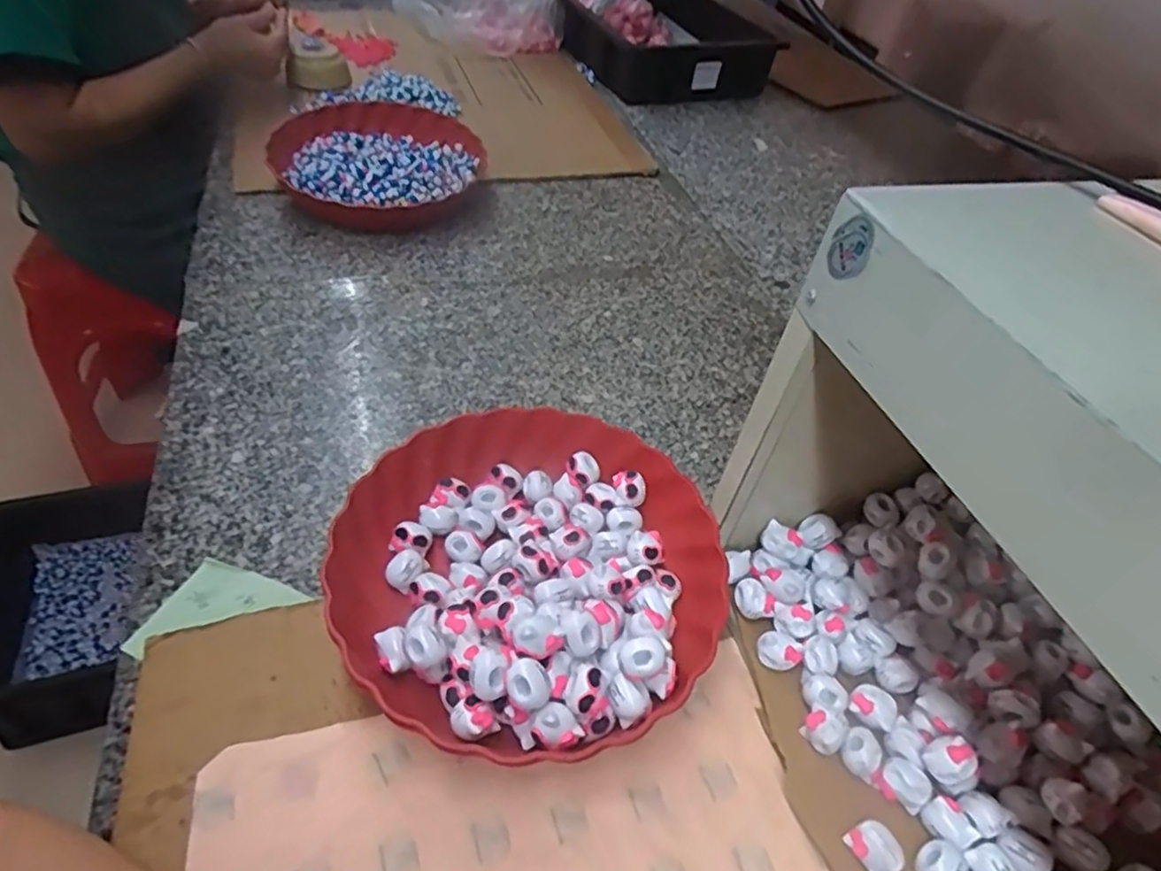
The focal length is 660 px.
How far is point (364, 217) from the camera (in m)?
0.770
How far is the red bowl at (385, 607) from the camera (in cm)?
42.5
